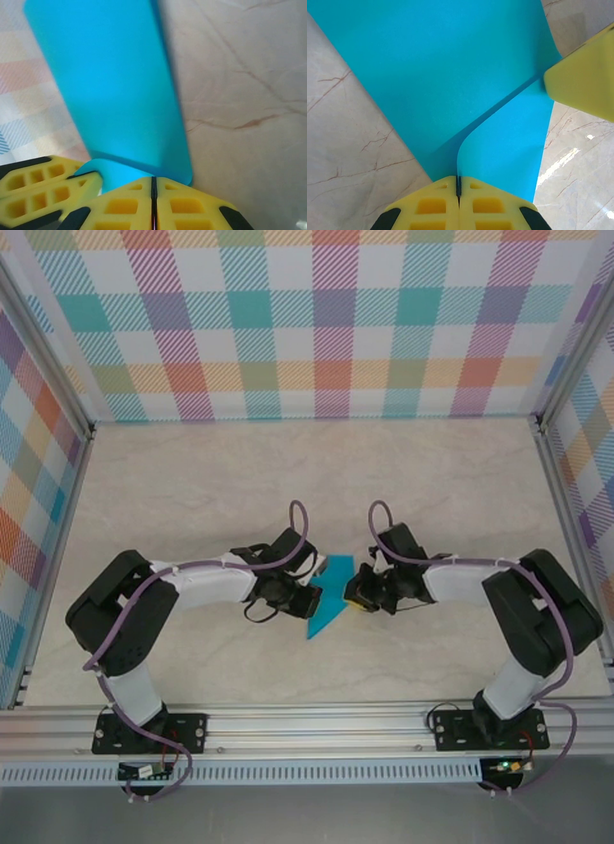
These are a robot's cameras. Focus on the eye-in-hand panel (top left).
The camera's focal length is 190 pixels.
- Which has the larger distance to the camera, the spot at pixel 42,141 or the spot at pixel 172,145?
[A] the spot at pixel 42,141 [B] the spot at pixel 172,145
- [A]
- i need the depth for the paper at 115,86
[A] 17.4 cm [B] 8.6 cm
- [B]
- Depth to the spot at pixel 196,197, please.
[A] 4.8 cm [B] 6.9 cm [C] 9.7 cm [D] 3.4 cm
- [B]
- I'd like to know how much farther the spot at pixel 84,142 is than the spot at pixel 160,116 from where the camera is.
[A] 6.9 cm [B] 3.6 cm [C] 13.2 cm [D] 1.9 cm
- [A]
- Let me know the depth of the spot at pixel 31,61.
[A] 9.2 cm [B] 15.5 cm
- [B]
- what is distance of the spot at pixel 239,197 to the camera
[A] 7.0 cm [B] 4.0 cm
- [A]
- In the actual world, the paper at 115,86 is how far from the spot at pixel 196,197?
[A] 2.9 cm [B] 11.1 cm [C] 5.7 cm
- [C]
